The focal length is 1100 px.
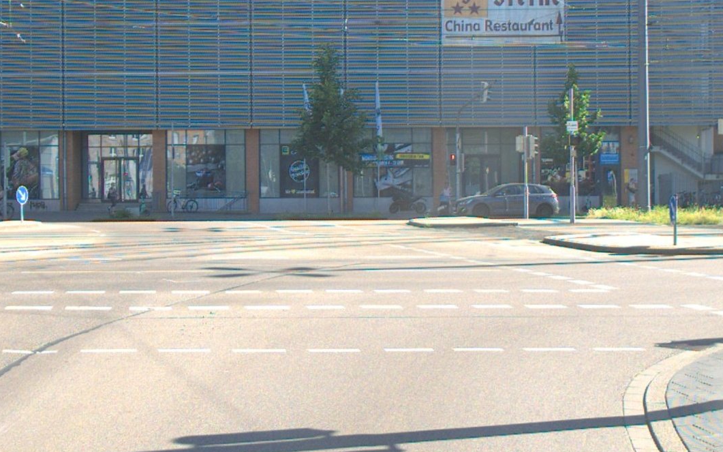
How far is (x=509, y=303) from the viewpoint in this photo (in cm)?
1393

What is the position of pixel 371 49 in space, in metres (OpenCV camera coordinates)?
(0.53, -9.56, 62.30)

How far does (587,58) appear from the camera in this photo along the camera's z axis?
2470 inches

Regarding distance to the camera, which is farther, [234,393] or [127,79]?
[127,79]

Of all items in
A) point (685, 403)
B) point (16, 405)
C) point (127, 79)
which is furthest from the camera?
point (127, 79)

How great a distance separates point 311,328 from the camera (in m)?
11.4

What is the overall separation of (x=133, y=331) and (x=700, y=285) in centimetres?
900

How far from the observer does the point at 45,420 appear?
7.04 metres

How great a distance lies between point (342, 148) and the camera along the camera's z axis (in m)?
60.6

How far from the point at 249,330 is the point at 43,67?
5406cm

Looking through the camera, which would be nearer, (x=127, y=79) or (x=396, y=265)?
(x=396, y=265)

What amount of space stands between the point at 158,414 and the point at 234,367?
5.91 feet

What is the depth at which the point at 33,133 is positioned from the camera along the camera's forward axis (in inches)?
2465

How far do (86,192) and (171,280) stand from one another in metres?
50.6

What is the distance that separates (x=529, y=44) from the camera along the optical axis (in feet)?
205

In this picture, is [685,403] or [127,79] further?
[127,79]

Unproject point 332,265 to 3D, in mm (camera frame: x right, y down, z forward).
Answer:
(-518, 651, 19204)

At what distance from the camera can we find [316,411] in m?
7.68

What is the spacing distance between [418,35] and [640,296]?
48.6 meters

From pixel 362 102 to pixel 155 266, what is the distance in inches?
1746

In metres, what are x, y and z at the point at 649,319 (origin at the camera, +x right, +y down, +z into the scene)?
(3.24, 1.00, 12.60)

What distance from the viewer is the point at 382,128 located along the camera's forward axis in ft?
207

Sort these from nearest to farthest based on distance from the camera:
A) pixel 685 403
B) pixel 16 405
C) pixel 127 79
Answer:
pixel 16 405
pixel 685 403
pixel 127 79
